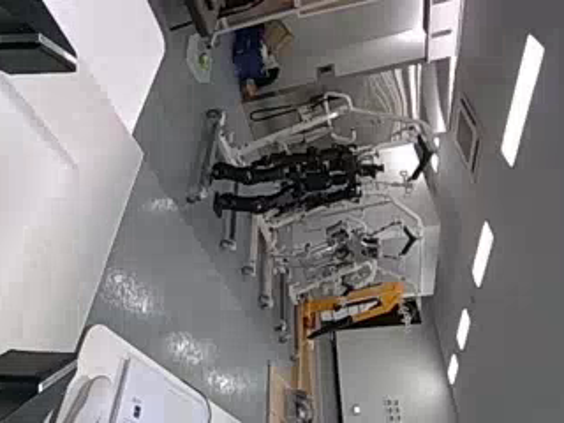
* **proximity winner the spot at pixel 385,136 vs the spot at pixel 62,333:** The spot at pixel 62,333
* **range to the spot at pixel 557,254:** 11 feet
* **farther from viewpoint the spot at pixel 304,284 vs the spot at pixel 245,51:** The spot at pixel 304,284
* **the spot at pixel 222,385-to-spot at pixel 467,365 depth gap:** 12 feet
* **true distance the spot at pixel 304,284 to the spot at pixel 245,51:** 10 feet
